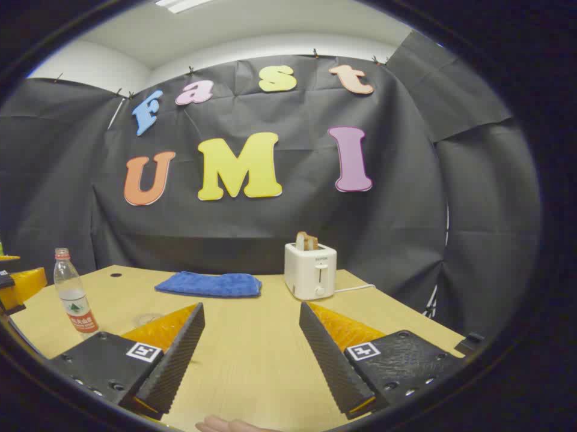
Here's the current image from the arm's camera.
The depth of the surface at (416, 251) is 720 millimetres.
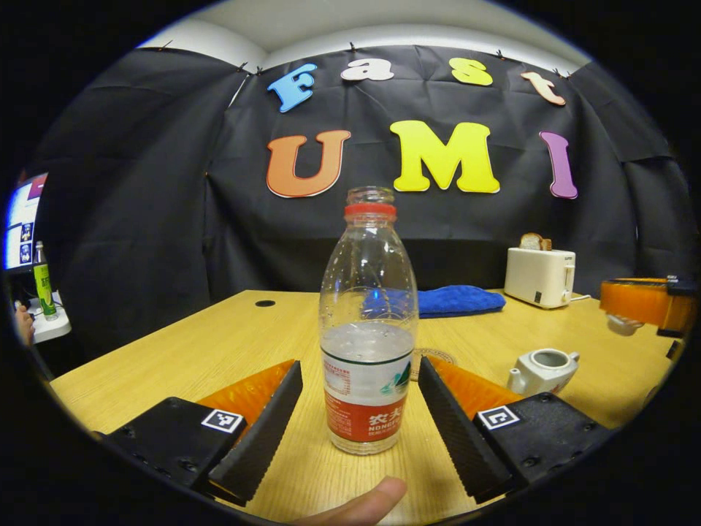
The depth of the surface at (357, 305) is 102 millimetres.
